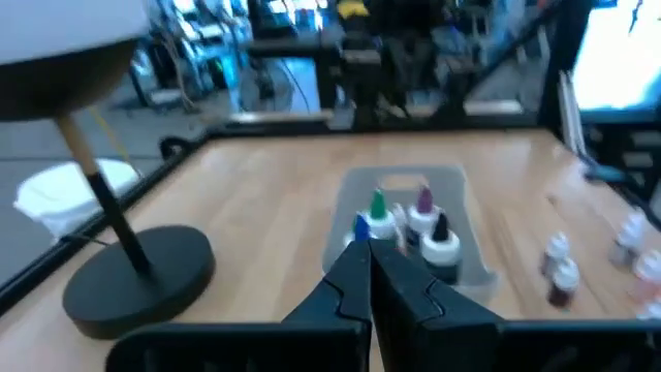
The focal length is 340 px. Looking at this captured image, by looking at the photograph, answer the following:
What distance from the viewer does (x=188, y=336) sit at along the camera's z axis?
0.117 feet

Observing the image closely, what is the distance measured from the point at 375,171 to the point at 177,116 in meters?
4.014

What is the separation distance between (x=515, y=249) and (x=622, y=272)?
9.6 centimetres

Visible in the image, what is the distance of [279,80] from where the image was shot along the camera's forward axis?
129.14 inches

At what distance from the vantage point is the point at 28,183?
1281 millimetres

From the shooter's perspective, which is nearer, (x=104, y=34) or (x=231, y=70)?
(x=104, y=34)

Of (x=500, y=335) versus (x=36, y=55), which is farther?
(x=36, y=55)

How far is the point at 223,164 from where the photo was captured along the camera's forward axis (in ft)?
2.172

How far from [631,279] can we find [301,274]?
0.333 meters

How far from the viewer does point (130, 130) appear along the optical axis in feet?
11.733

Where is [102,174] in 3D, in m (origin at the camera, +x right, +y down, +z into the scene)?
(-0.220, -0.015, 0.317)

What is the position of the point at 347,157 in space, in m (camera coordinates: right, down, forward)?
(0.027, -0.061, 0.637)

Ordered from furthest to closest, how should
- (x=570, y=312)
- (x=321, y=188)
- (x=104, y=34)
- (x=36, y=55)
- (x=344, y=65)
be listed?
(x=321, y=188)
(x=344, y=65)
(x=570, y=312)
(x=104, y=34)
(x=36, y=55)

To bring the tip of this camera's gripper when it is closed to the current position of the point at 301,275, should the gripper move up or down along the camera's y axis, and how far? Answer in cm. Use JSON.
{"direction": "down", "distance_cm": 7.7}

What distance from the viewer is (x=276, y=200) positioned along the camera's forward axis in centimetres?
52.2

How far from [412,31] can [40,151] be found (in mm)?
4147

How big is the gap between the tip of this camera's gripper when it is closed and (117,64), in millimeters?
250

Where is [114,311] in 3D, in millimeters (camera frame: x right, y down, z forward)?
(-209, 116, 316)

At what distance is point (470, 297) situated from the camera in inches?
9.17

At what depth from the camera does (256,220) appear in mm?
480

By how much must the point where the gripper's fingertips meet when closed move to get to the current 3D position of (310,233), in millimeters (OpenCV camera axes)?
(-40, 38, 332)

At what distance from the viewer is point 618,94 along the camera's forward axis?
68.9 centimetres

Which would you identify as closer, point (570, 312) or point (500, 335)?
point (500, 335)

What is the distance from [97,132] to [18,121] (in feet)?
13.396

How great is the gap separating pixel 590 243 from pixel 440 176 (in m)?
0.182

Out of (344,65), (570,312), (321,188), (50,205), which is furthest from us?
(50,205)

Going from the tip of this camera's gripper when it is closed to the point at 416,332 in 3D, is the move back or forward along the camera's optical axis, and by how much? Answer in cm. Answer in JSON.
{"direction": "back", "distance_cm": 4.8}
